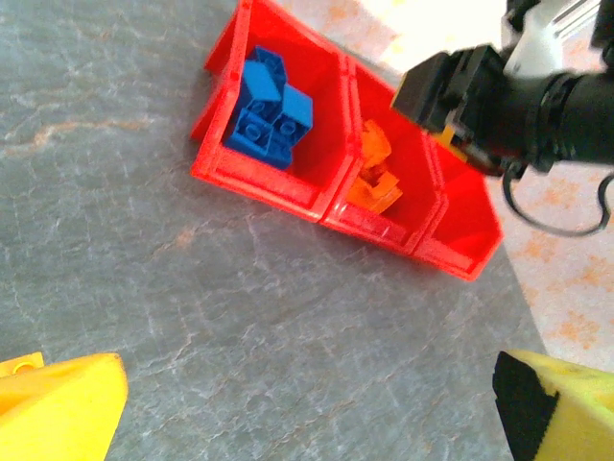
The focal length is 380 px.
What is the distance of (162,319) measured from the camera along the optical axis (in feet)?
0.815

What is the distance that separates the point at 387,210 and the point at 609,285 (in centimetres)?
39.7

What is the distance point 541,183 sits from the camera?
0.646 metres

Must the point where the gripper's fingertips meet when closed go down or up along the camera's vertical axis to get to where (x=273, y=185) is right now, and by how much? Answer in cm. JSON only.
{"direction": "up", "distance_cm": 7.2}

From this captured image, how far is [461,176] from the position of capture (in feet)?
1.659

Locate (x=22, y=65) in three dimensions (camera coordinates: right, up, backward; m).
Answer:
(-0.195, 0.115, -0.260)

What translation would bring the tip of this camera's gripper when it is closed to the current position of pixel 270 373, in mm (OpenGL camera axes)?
(-25, -70, -186)

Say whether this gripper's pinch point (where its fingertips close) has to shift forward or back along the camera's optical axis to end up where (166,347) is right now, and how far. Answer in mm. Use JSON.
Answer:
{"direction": "forward", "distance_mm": 149}

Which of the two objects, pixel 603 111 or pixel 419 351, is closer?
pixel 603 111

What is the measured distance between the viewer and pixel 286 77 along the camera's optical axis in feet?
1.202

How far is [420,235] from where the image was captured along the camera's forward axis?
0.390 metres

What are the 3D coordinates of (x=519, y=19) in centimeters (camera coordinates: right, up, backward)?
(16.3, 15.9, -28.1)

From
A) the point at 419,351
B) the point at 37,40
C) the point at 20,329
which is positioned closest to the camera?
the point at 20,329

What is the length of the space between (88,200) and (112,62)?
0.131 meters

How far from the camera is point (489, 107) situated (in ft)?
0.887

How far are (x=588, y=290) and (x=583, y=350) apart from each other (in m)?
0.092

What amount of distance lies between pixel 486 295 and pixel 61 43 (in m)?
0.557

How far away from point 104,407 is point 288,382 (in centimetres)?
21.3

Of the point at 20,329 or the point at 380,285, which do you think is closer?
the point at 20,329

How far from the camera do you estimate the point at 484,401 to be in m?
0.423

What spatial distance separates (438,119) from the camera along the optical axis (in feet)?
0.954

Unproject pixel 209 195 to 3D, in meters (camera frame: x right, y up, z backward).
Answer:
(-0.077, 0.030, -0.312)

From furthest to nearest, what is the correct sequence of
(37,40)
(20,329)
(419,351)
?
(419,351), (37,40), (20,329)

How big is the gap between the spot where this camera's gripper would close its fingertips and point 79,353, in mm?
178

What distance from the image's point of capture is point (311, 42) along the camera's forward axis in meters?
0.370

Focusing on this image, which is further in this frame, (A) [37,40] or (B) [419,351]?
(B) [419,351]

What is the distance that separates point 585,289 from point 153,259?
0.635 meters
